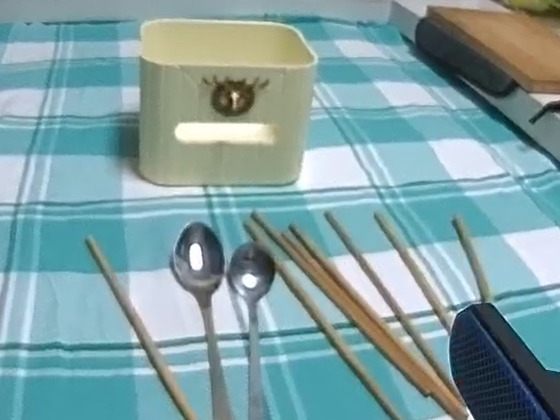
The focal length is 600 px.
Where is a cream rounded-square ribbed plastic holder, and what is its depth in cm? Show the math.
Pixel: (227, 93)
Endpoints: (140, 101), (310, 105)
Span in the image = √((310 - 140)² + (105 - 101)²) = 170 px
Physical span ≈ 15.3 cm
Depth = focal length × physical span / span in the image = 600 × 15.3 / 170 = 54.0 cm
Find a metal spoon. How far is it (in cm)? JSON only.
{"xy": [200, 254], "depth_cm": 44.6}
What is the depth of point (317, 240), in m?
0.497
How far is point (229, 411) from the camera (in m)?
0.338
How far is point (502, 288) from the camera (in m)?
0.439
